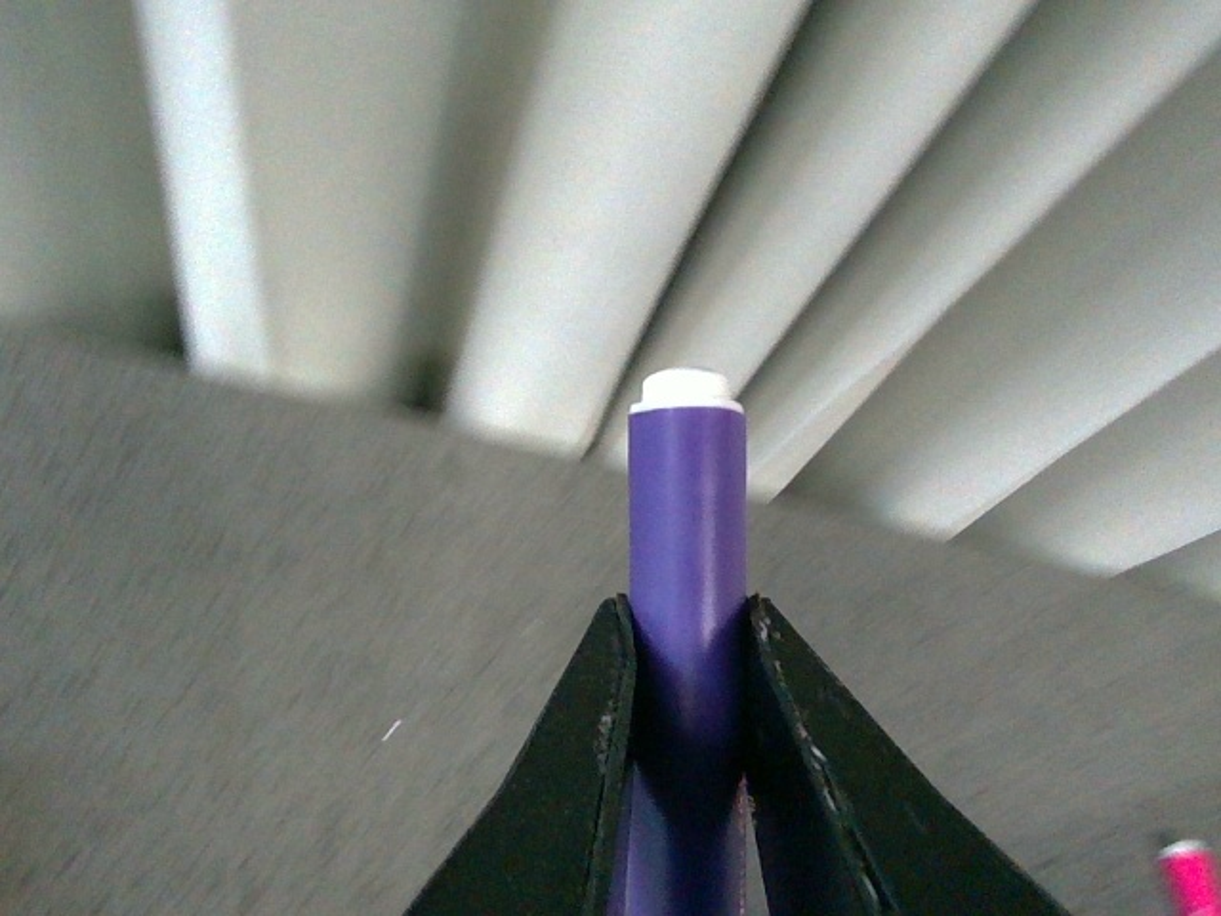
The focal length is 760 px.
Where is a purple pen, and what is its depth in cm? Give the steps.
Pixel: (687, 537)
Opposite edges: (637, 641), (738, 644)
Size in the image = √((738 − 637)² + (644 − 641)²) = 101 px
True size ≈ 1.2 cm
Distance = focal length × true size ÷ size in the image = 760 × 1.2 ÷ 101 = 9.0 cm
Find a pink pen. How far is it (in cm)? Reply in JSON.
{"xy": [1187, 880], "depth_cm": 35.5}
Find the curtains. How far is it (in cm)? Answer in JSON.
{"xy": [575, 172], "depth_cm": 26.4}
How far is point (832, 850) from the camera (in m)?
0.06
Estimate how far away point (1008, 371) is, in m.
0.37
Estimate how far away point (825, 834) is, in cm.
6.4
